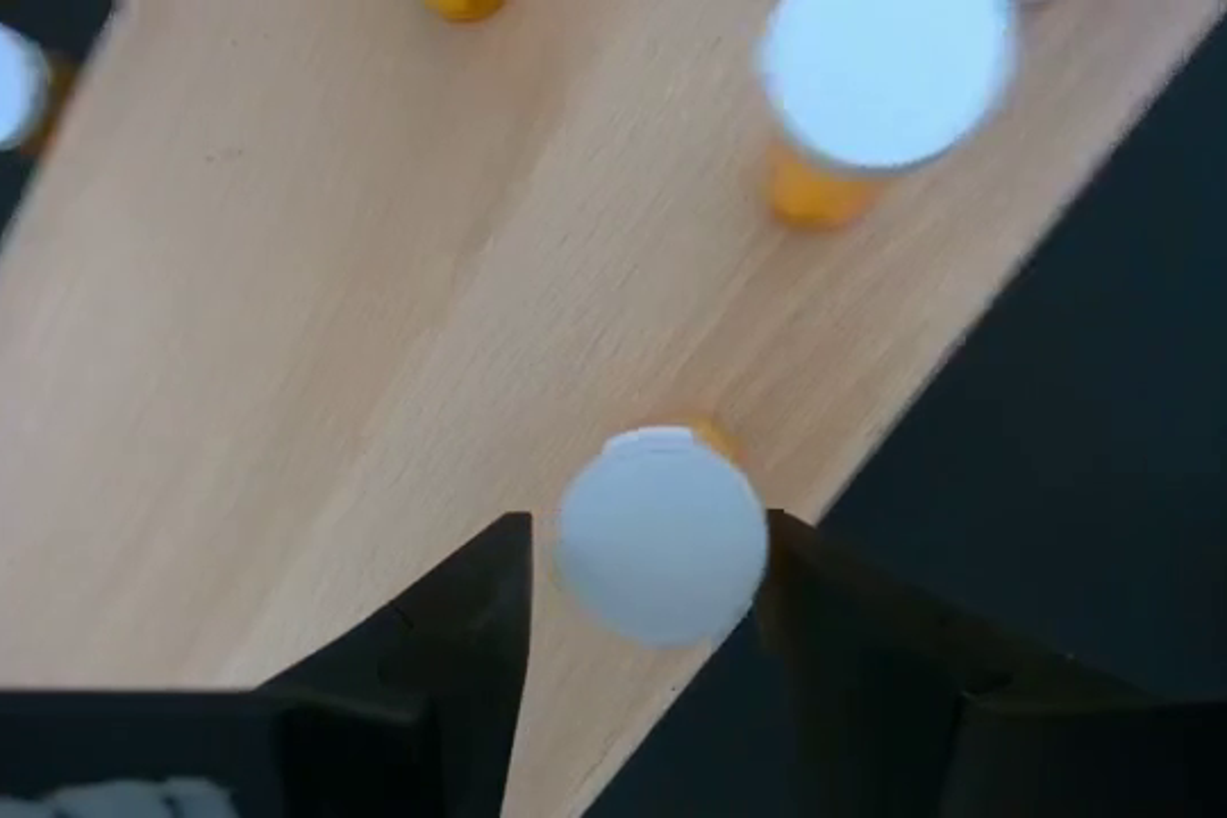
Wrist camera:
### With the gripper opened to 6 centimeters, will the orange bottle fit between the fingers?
Yes

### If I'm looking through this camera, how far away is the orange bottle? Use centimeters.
8.9

